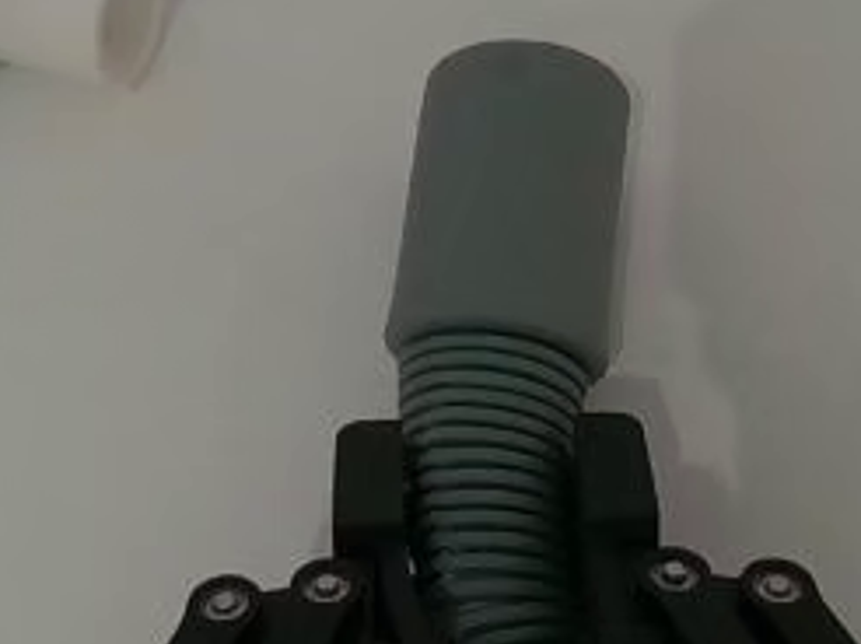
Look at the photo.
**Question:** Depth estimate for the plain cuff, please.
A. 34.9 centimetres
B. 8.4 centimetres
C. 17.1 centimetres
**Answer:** C

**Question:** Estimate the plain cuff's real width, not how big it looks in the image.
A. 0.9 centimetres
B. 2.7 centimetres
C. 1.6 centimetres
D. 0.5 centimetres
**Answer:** B

